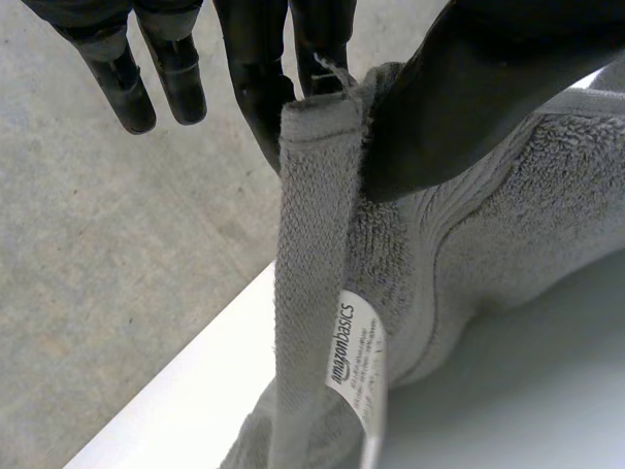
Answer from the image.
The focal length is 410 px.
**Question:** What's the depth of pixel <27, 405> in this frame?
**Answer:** 0.591 meters

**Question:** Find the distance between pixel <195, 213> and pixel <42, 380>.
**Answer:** 0.356 meters

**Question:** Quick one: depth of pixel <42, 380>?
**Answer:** 0.603 meters

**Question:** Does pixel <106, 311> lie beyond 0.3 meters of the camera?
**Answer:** Yes

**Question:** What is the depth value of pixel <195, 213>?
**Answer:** 0.751 meters

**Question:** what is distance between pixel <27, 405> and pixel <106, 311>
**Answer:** 0.168 meters

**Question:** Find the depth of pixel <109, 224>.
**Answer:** 0.669 meters

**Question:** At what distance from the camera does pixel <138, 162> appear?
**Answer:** 0.702 meters

